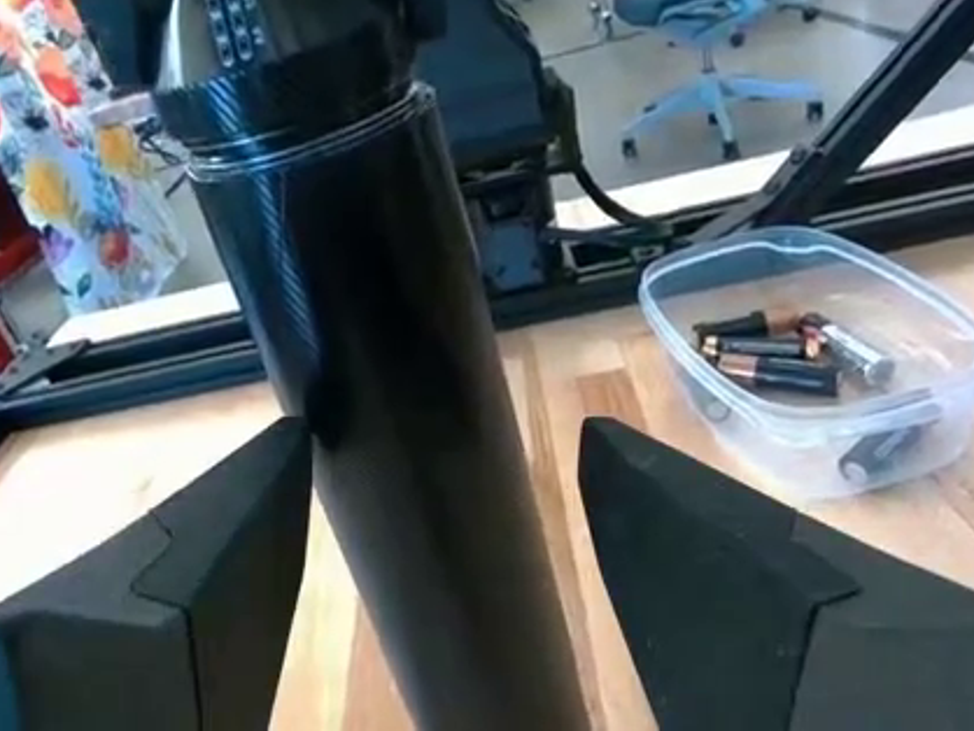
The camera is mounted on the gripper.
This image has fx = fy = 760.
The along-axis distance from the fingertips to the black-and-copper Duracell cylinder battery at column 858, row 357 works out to 19 cm.
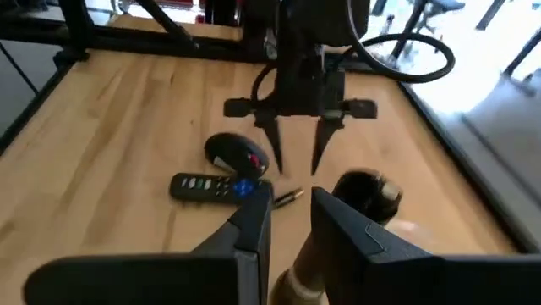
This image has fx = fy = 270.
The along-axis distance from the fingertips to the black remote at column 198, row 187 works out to 23 cm.
